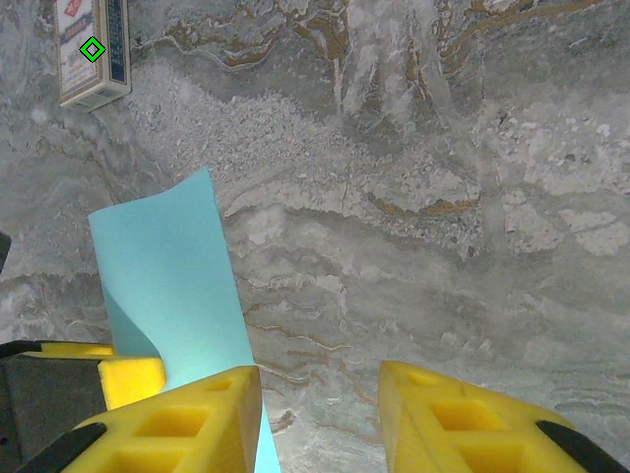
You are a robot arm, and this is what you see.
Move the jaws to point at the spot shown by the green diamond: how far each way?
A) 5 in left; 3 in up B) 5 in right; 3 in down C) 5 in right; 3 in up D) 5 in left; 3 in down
A
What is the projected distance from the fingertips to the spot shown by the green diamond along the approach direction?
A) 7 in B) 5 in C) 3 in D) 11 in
A
